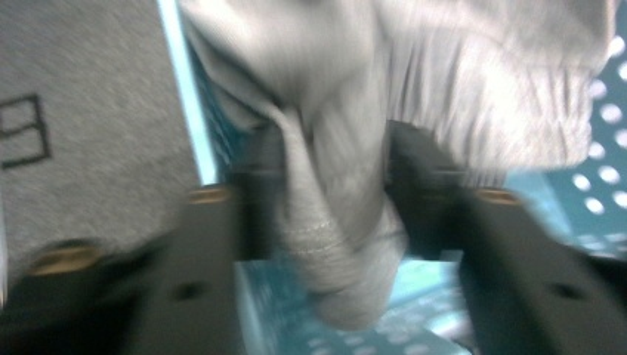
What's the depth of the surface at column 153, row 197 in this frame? 32.2 in.
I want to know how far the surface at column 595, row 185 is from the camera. Roughly 7.1 in from the viewpoint.
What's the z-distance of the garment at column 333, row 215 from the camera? About 4.1 in from the camera.
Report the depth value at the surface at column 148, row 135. Depth: 33.6 in.
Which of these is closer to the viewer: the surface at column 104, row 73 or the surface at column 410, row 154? The surface at column 410, row 154 sits closer.
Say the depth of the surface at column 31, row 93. It's about 33.9 in away.
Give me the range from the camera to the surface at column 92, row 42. It's about 35.7 in away.
